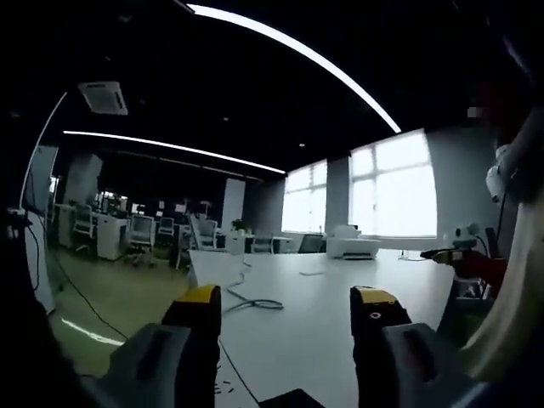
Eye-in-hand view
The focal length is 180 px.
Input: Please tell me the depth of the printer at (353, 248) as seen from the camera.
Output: About 1.3 m
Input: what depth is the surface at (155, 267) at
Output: About 2.5 m
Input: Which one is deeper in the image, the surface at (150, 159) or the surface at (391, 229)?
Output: The surface at (150, 159)
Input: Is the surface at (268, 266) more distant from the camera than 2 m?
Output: No
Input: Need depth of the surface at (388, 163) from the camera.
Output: About 2.8 m
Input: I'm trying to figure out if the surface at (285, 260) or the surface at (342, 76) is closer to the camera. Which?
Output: The surface at (285, 260)
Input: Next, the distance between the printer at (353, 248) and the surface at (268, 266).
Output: About 0.8 m
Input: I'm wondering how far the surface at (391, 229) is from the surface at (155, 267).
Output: About 4.2 m
